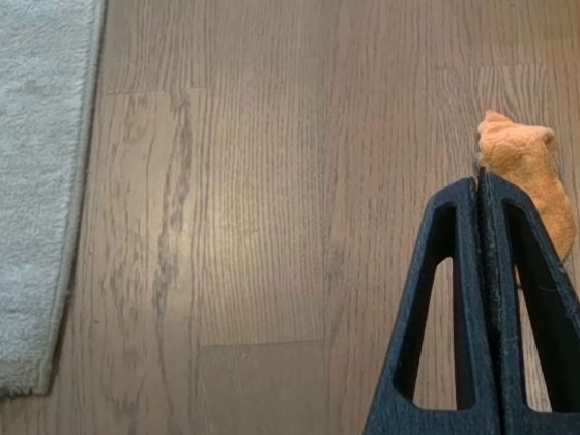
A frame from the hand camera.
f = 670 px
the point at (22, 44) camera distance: 0.867 m
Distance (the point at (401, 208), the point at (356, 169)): 0.067 m
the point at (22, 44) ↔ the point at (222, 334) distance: 0.440 m
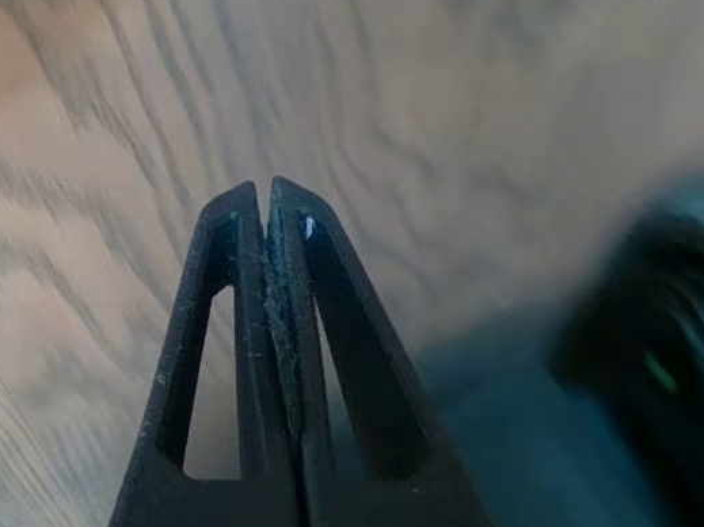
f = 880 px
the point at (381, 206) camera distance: 0.386 m
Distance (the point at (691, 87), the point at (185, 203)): 0.223 m
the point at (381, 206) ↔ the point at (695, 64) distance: 0.138 m
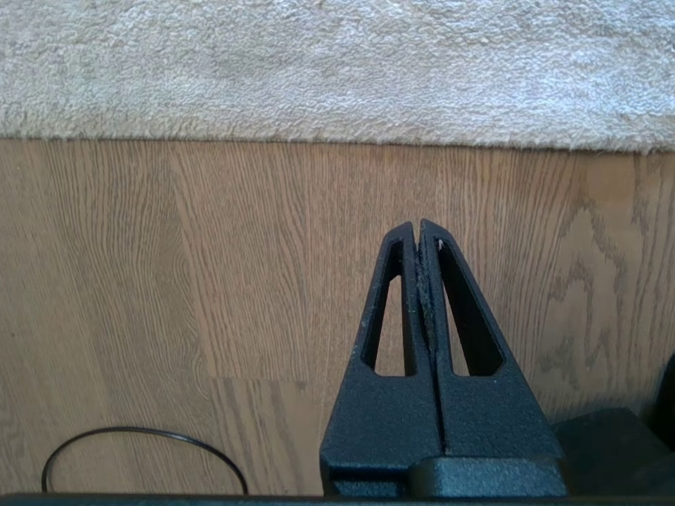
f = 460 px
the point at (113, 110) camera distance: 0.431 m
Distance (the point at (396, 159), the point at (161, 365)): 0.368 m
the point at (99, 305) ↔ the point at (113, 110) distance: 0.223 m
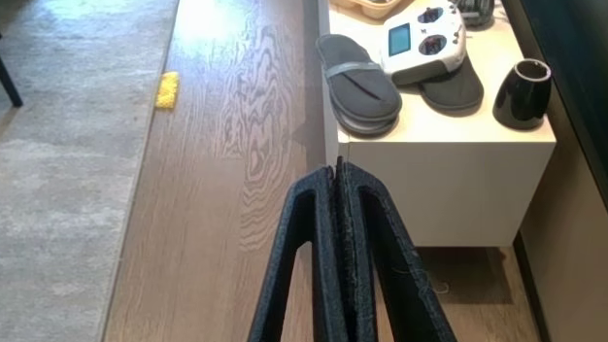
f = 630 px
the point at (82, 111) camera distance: 1.740 m
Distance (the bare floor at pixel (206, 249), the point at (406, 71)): 0.602 m
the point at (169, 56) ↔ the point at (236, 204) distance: 0.647 m
